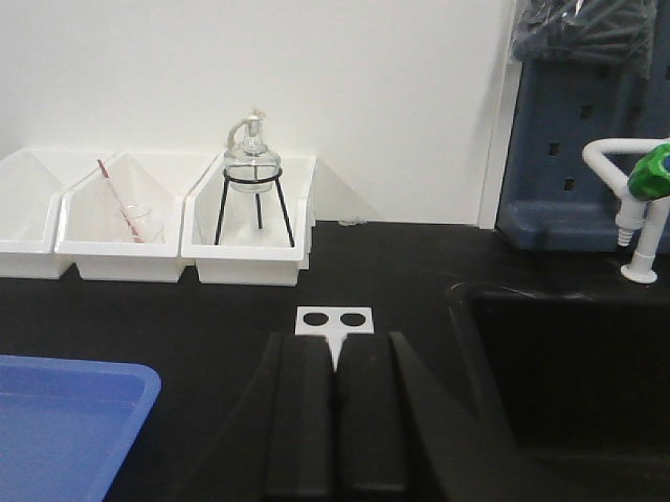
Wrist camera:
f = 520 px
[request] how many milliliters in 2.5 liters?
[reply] 2.5 liters is 2,500 milliliters.
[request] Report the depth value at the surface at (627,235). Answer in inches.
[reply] approx. 21.2 inches
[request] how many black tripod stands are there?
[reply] There is one black tripod stand.
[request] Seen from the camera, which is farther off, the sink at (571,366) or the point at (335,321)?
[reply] the sink
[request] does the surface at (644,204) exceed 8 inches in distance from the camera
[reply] yes
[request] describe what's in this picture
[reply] A black lab-style bench with a recessed sink, white bins along the back wall, a glass vessel on a black tripod, a blue tray, and a dark gripper at the bottom.
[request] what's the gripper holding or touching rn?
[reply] Nothing that I can see.
